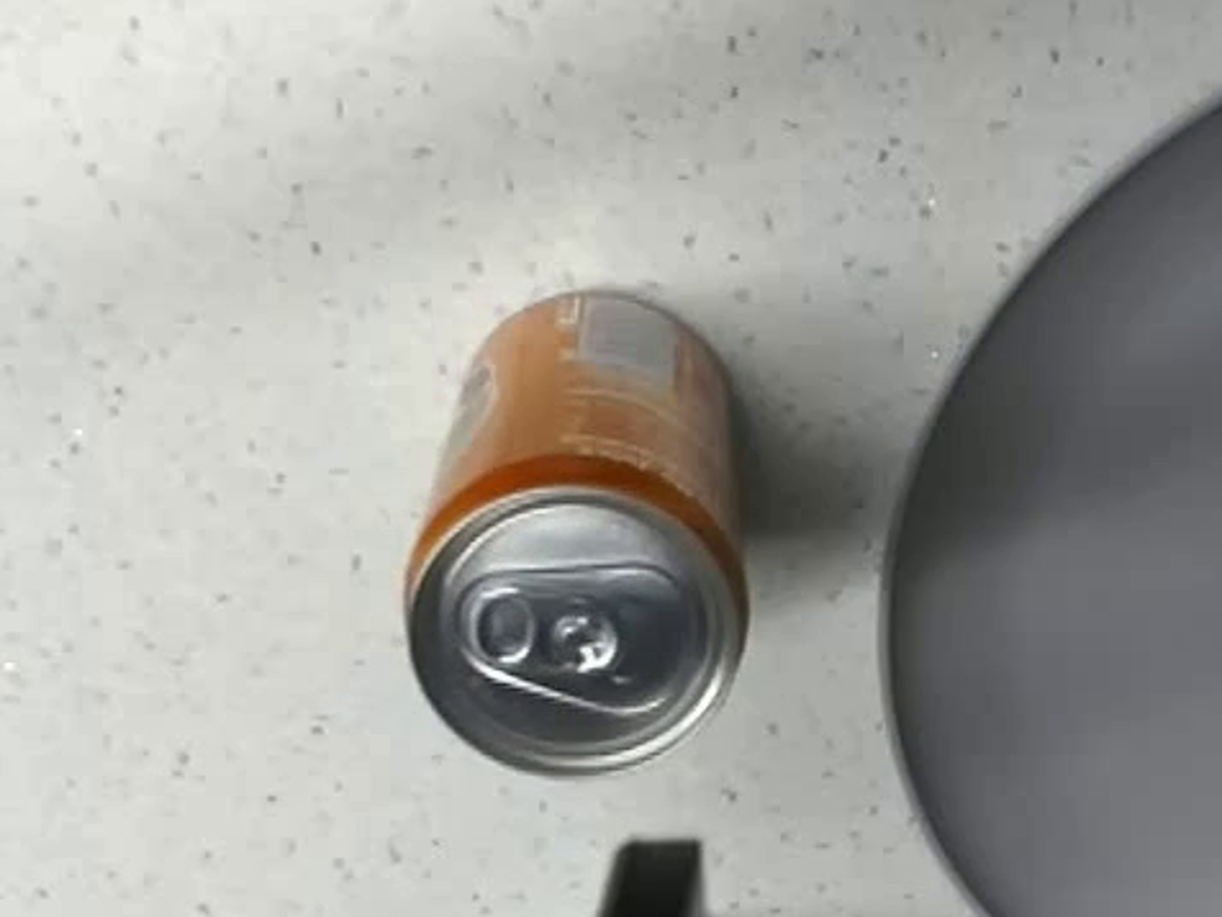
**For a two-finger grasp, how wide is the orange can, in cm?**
It measures about 5.1 cm.

